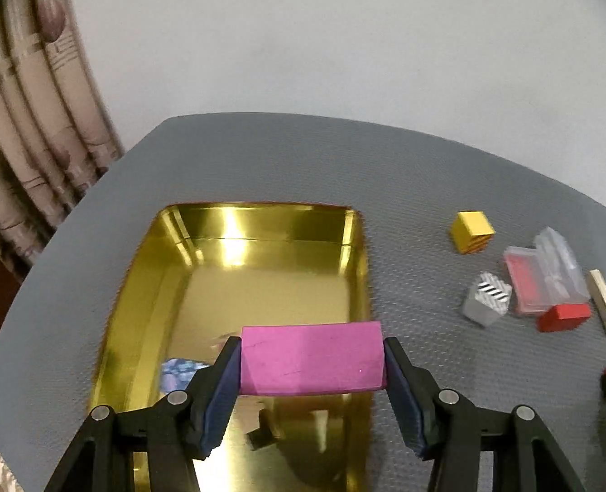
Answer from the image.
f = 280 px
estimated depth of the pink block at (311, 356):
10.9 cm
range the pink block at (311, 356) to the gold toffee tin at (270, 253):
15.7 cm
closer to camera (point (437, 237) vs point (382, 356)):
point (382, 356)
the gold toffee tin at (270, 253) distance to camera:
25.8 cm
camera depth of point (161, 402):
6.8 cm
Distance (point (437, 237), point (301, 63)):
34.6 cm
